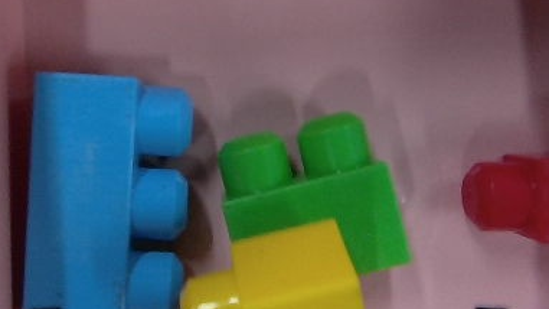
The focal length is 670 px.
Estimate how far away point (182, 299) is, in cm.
23.6
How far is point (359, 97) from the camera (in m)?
0.298
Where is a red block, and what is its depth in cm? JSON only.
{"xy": [545, 197], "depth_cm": 26.0}
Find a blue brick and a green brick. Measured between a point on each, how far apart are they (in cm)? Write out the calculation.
Blue brick: at (94, 199), depth: about 26.0 cm
Green brick: at (347, 188), depth: about 25.7 cm
Offset across the image: about 9.8 cm
Depth offset = 26.0 - 25.7 = 0.3 cm
Straight-line distance = sqrt(offset across the image^2 + depth offset^2) = sqrt(9.8^2 + 0.3^2) = 9.8 cm
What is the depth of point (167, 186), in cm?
26.4
